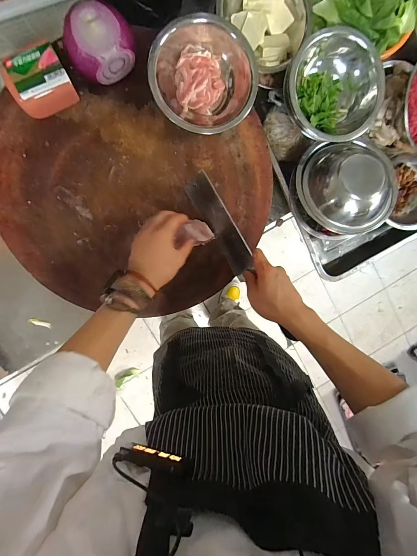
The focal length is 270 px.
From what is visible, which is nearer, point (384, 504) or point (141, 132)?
point (384, 504)

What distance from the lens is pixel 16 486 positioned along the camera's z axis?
0.790ft

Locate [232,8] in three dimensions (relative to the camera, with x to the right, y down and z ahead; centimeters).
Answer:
(4.4, -48.4, 49.3)

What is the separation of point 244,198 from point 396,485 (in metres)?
0.443

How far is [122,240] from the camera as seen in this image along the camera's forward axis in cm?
49.5

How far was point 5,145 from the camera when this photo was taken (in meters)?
0.449

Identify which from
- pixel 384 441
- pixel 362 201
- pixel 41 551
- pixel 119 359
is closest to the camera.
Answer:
pixel 41 551

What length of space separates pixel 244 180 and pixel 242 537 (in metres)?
0.493

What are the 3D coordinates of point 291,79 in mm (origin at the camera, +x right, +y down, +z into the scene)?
(137, -329, 454)

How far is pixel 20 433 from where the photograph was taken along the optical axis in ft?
0.897

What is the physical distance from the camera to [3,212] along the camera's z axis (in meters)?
0.465

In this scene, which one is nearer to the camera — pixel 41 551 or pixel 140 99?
pixel 41 551

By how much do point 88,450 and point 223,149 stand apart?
496 millimetres

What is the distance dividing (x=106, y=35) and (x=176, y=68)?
0.113 meters

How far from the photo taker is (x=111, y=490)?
0.269m

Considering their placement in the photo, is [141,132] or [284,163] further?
[284,163]

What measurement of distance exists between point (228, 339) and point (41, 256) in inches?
16.60

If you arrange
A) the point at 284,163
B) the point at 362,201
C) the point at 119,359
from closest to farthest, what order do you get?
the point at 362,201, the point at 284,163, the point at 119,359

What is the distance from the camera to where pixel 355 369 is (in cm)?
35.5

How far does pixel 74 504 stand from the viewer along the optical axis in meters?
0.240

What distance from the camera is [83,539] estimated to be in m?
0.209

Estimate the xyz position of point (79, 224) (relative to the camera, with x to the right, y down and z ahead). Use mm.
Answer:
(-225, -94, 481)

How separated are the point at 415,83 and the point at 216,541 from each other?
0.728 metres
